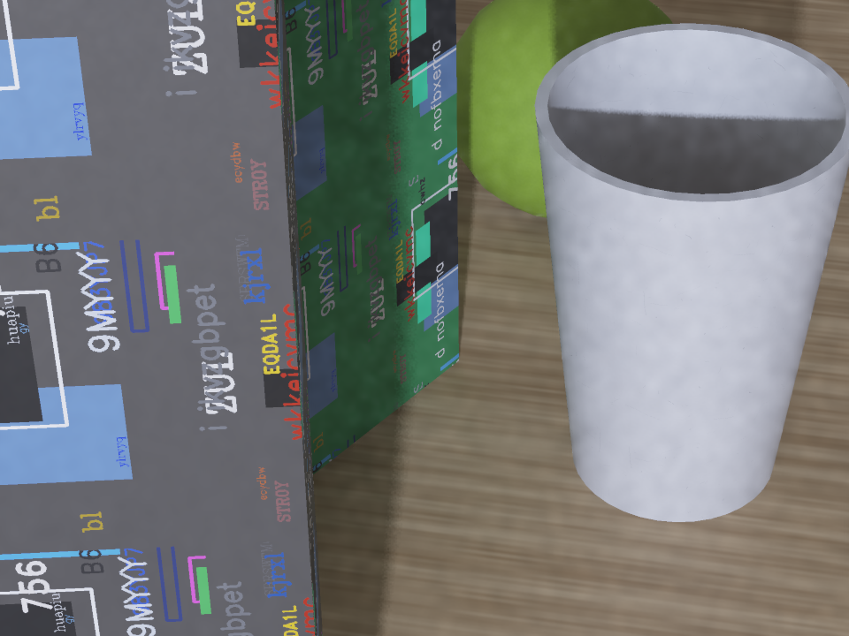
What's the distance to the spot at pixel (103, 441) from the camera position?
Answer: 0.381 m
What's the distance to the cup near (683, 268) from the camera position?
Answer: 0.534 m
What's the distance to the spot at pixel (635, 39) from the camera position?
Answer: 0.575 m
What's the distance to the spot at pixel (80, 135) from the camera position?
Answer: 0.344 m
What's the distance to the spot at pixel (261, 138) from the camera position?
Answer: 0.346 m
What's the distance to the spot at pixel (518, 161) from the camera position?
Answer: 0.663 m
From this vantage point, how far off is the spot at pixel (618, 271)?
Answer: 0.542 m
